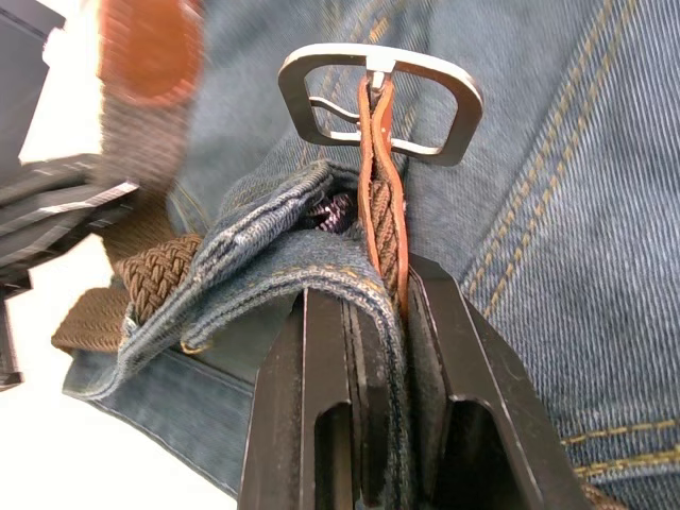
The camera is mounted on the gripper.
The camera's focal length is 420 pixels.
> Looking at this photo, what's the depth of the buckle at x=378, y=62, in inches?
3.5in
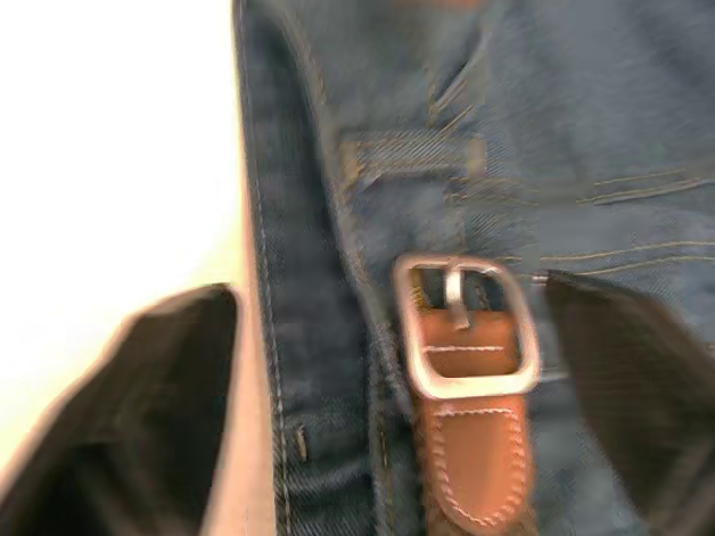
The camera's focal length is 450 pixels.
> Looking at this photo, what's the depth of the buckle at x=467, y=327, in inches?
4.4in
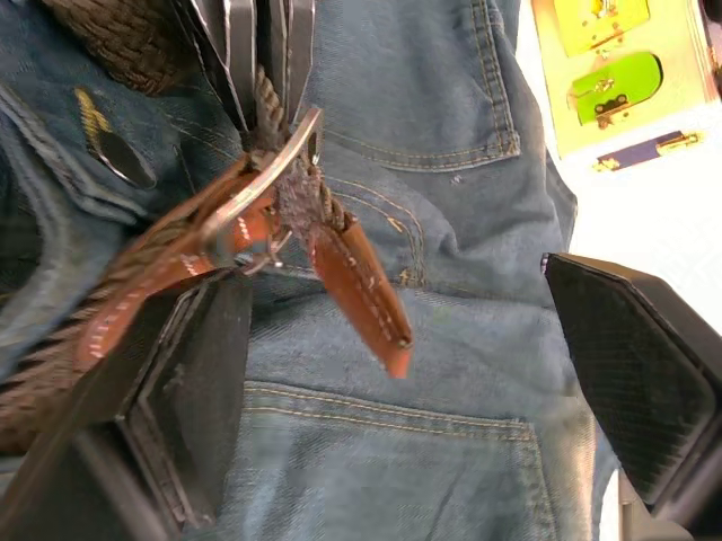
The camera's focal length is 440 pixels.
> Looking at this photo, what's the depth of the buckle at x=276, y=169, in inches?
4.2in
